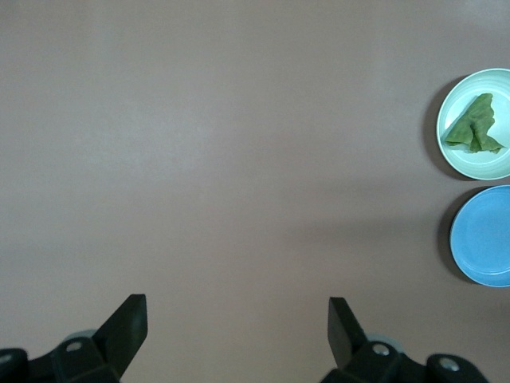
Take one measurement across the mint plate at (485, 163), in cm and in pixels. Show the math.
True size: about 19.0 cm
Opposite edges: (472, 73), (472, 178)
Size in the image = 178 - 73 = 105 px
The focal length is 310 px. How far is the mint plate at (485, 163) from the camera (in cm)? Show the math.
Depth = focal length * true size / size in the image = 310 * 19.0 / 105 = 56.1 cm
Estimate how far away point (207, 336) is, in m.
0.618
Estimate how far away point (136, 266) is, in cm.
60.5
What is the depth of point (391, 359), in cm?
9.9
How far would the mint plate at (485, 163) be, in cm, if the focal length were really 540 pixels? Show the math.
Depth = focal length * true size / size in the image = 540 * 19.0 / 105 = 97.7 cm
